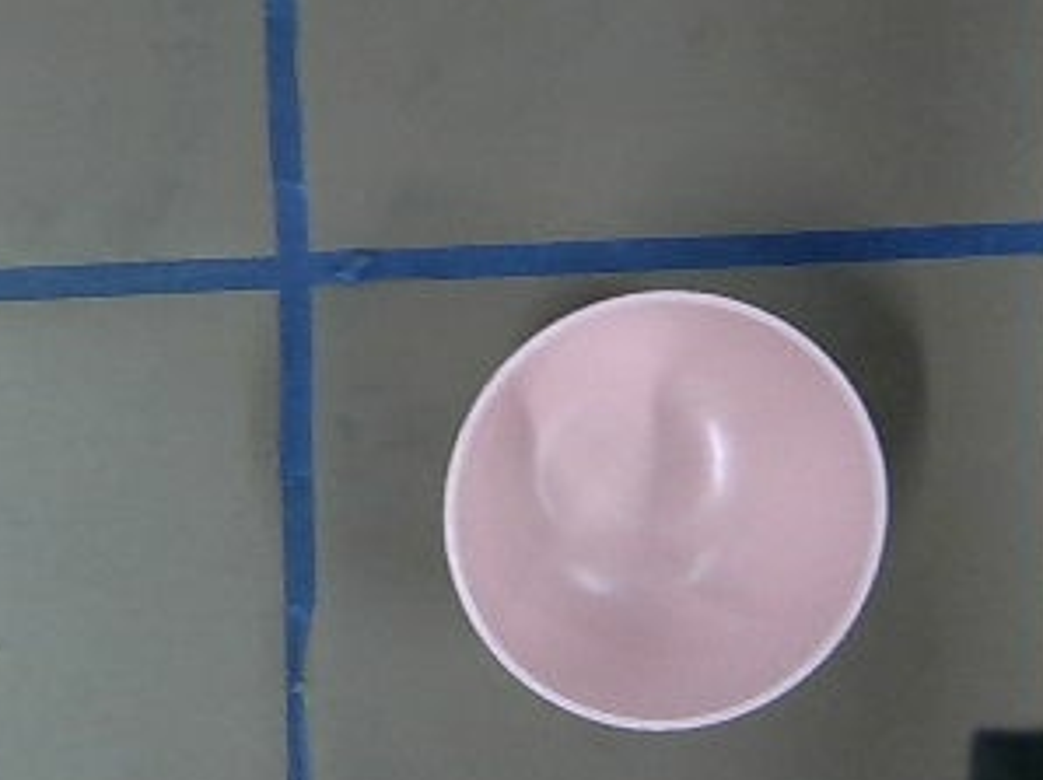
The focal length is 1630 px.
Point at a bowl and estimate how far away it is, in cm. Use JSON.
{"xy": [666, 484], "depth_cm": 49.2}
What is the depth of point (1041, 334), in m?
0.496
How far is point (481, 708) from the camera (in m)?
0.497
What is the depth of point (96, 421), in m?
0.485
